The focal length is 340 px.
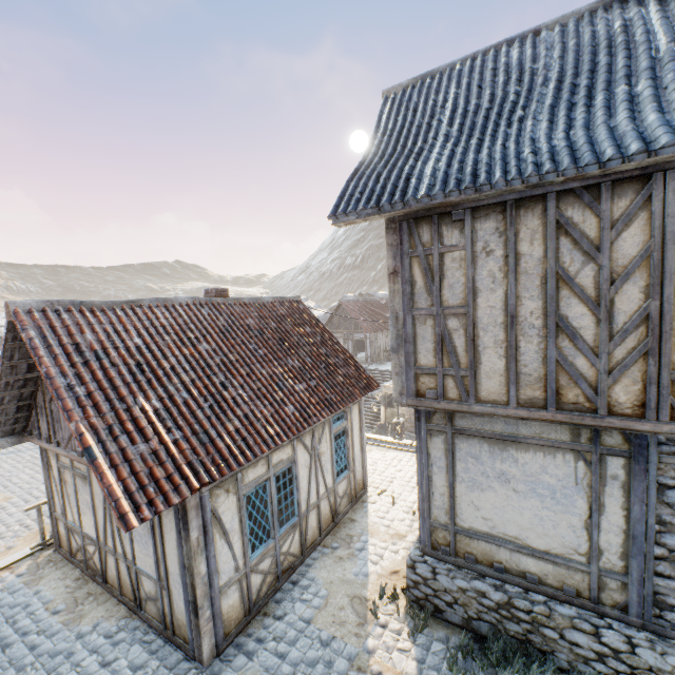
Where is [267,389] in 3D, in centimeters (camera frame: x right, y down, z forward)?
(-160, 119, 769)

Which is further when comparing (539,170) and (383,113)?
(383,113)

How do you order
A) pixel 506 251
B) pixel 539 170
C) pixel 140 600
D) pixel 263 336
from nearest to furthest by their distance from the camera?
pixel 539 170, pixel 506 251, pixel 140 600, pixel 263 336

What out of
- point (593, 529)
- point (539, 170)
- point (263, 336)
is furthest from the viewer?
point (263, 336)

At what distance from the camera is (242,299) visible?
9.82m

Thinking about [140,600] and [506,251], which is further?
[140,600]

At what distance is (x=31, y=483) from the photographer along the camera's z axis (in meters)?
12.1

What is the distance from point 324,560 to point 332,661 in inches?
85.7

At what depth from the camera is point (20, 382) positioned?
268 inches

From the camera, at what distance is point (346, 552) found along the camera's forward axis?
7781mm

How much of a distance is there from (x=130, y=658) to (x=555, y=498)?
7.38m

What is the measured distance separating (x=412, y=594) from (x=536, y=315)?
18.0ft

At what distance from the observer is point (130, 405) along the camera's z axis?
18.1 feet

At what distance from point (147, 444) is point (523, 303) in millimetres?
5866

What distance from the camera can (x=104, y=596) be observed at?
6961 mm

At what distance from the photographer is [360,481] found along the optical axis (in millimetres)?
9914

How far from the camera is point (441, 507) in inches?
235

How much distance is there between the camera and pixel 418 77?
6672 millimetres

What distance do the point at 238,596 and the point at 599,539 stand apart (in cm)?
587

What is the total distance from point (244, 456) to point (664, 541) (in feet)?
20.4

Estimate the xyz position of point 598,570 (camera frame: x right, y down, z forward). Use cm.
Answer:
(373, 332, 482)

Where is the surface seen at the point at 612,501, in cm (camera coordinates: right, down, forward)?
(380, 227, 467)
